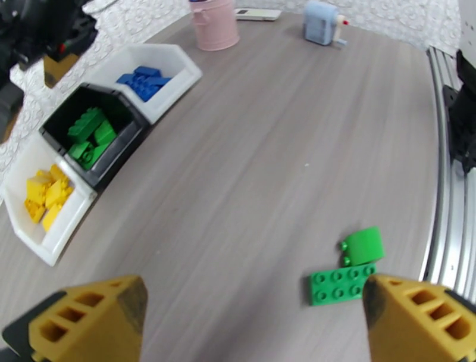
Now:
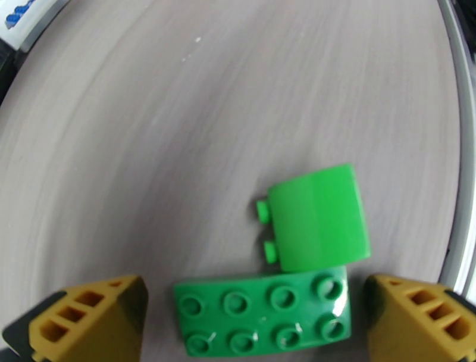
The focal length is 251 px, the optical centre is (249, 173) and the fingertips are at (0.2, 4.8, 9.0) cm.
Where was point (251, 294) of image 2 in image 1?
[343, 272]
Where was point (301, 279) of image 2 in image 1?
[360, 267]
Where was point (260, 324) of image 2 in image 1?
[345, 285]
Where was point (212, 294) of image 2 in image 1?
[328, 273]
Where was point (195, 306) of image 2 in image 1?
[322, 278]
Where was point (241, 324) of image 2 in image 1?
[339, 285]
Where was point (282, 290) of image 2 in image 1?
[353, 271]
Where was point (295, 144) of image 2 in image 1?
[354, 219]
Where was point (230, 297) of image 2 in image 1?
[335, 273]
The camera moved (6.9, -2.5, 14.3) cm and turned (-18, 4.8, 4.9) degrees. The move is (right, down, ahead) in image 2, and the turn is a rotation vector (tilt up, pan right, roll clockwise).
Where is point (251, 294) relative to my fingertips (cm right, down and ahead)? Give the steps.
Match in image 1: (343, 272)
Lens distortion: too large to triangulate
Depth by eye ~ 7.7 cm
Right of the camera ~ 0.1 cm
Down from the camera ~ 4.1 cm
Offset = (right, down, depth) - fingertips = (0.1, 4.1, 7.7) - (0.2, 4.8, 9.0) = (-0.1, -0.7, -1.3) cm
Would the fingertips close on that exact spot? maybe
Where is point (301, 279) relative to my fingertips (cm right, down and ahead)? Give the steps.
Match in image 1: (360, 267)
Lens distortion: too large to triangulate
Depth by eye ~ 7.7 cm
Right of the camera ~ 1.8 cm
Down from the camera ~ 3.6 cm
Offset = (right, down, depth) - fingertips = (1.8, 3.6, 7.7) - (0.2, 4.8, 9.0) = (1.6, -1.2, -1.3) cm
Would the fingertips close on that exact spot? maybe
